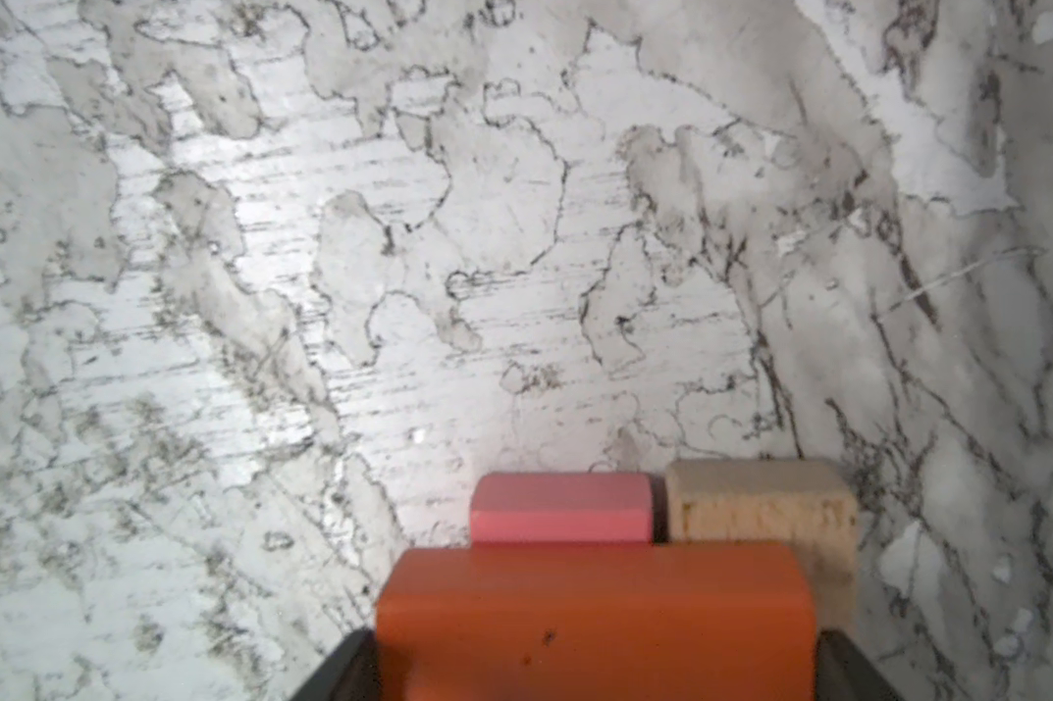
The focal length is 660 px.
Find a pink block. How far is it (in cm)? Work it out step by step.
Pixel: (526, 508)
Edges: (470, 509), (651, 508)
Size in pixels = √((651 - 470)² + (509 - 508)²) = 181 px
Physical size ≈ 2.9 cm
Distance from the camera = focal length × physical size / size in pixels = 660 × 2.9 / 181 = 10.6 cm
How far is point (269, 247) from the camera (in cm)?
11.2
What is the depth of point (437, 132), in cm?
10.9
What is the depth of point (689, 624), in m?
0.089
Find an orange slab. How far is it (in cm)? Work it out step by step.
Pixel: (579, 672)
Edges: (380, 670), (813, 670)
Size in pixels = 813 - 380 = 433 px
Physical size ≈ 5.9 cm
Distance from the camera = focal length × physical size / size in pixels = 660 × 5.9 / 433 = 9.0 cm
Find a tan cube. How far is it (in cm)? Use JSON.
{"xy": [729, 500], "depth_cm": 10.3}
